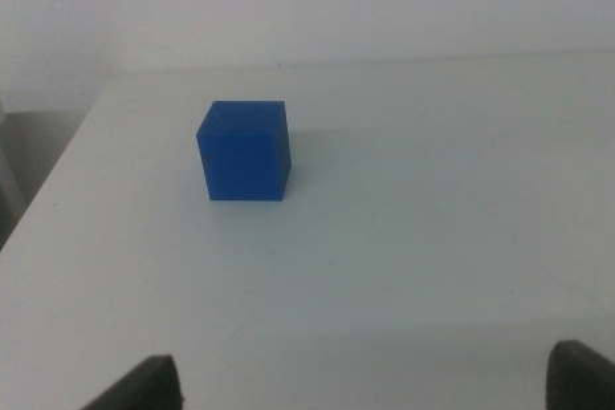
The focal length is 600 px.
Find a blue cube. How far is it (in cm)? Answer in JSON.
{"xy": [241, 134], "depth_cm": 36.4}
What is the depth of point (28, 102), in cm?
61.4
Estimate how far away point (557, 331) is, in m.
0.297
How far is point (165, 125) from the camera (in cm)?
50.0
